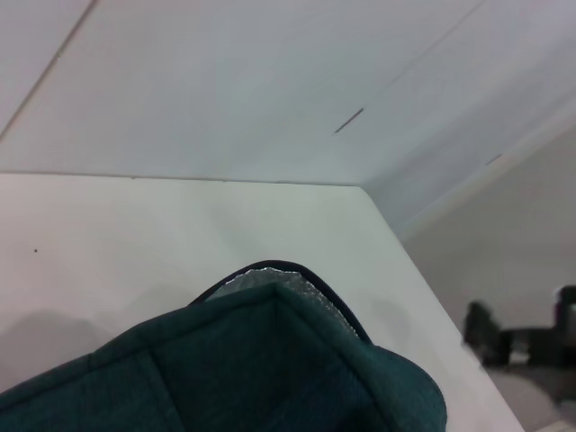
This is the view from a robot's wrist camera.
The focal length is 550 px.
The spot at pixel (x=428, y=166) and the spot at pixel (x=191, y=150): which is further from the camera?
the spot at pixel (x=428, y=166)
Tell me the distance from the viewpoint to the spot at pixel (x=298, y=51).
45.6 cm
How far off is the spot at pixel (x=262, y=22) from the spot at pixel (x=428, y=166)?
67.5 cm
